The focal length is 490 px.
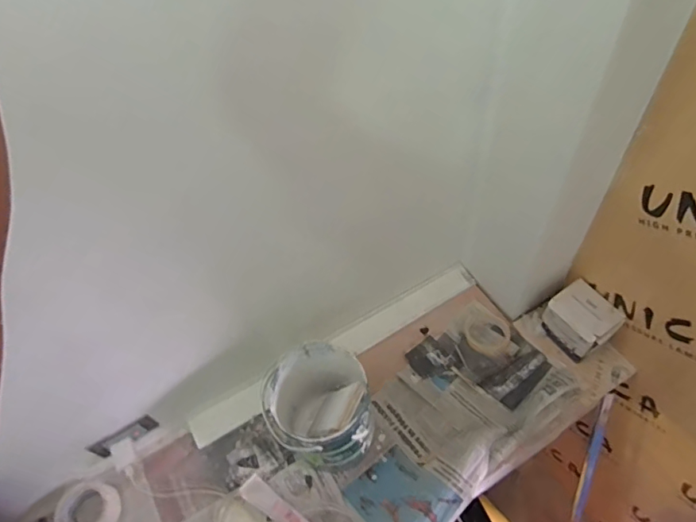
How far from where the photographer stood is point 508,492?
5.579ft

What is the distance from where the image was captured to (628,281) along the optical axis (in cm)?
93.0

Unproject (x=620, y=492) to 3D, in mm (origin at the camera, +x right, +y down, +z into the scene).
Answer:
(869, 736, 1509)

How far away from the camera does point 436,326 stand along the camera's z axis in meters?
1.106

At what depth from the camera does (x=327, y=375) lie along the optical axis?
3.004 feet

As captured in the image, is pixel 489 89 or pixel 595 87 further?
pixel 489 89

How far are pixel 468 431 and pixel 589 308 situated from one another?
0.349 m

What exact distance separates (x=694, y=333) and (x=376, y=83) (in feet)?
2.296

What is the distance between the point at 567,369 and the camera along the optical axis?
3.334ft

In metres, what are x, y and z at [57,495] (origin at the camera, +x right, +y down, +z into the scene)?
(-0.550, 0.447, 0.953)

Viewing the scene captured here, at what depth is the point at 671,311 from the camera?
855 millimetres

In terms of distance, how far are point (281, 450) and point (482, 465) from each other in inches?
15.24

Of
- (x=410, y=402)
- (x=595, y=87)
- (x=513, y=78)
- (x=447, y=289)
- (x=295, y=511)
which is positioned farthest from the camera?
(x=447, y=289)

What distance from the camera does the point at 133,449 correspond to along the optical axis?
0.959 m

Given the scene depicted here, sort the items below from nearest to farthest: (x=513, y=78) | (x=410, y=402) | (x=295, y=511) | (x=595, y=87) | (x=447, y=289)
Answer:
1. (x=595, y=87)
2. (x=513, y=78)
3. (x=295, y=511)
4. (x=410, y=402)
5. (x=447, y=289)

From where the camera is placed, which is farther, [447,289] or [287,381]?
[447,289]

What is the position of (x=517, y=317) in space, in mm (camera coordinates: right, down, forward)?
(388, 128, 1088)

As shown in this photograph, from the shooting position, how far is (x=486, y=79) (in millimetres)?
780

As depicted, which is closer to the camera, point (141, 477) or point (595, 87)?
point (595, 87)

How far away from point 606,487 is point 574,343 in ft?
2.905

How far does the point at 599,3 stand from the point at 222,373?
2.952 feet

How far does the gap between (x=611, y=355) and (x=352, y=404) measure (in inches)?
24.39

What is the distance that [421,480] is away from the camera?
0.895 metres
